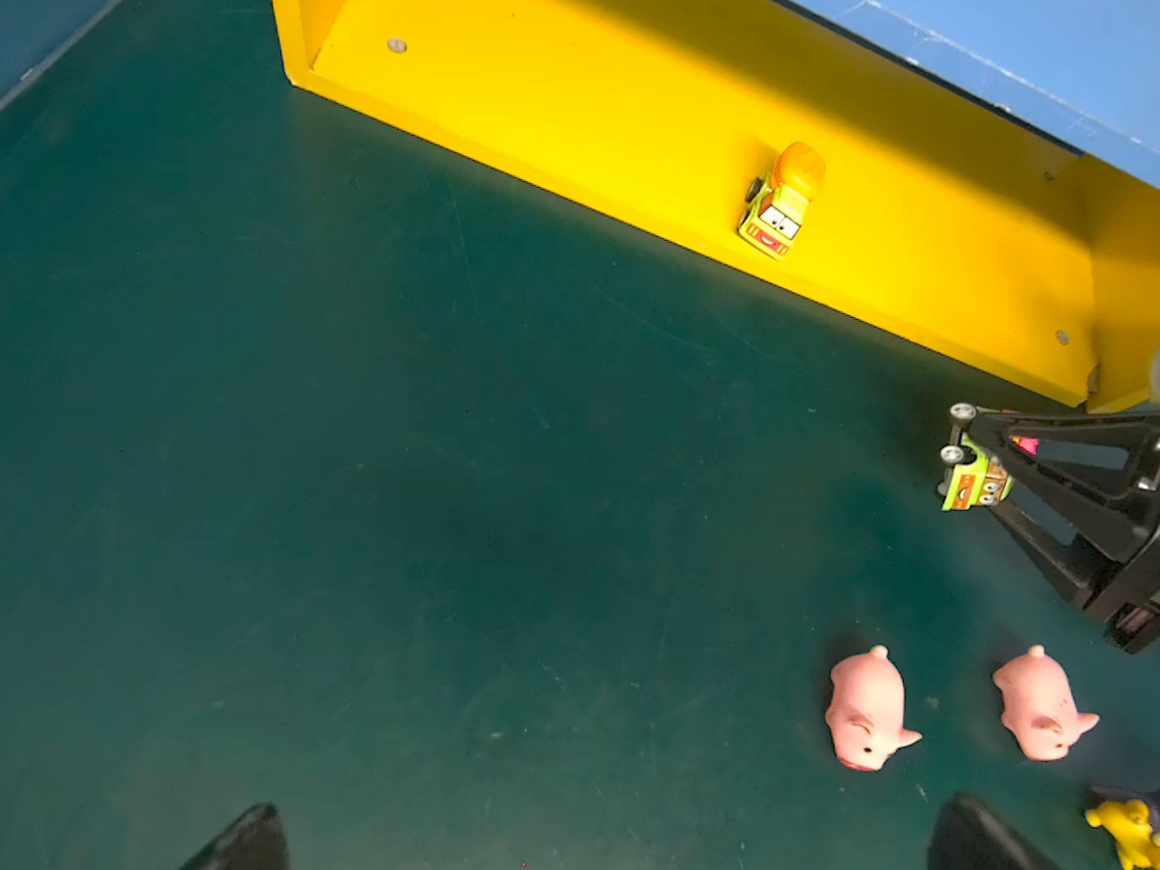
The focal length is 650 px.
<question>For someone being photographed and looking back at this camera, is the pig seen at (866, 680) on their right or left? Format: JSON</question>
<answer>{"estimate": "left"}</answer>
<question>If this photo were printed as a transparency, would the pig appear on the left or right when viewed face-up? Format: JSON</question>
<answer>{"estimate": "right"}</answer>
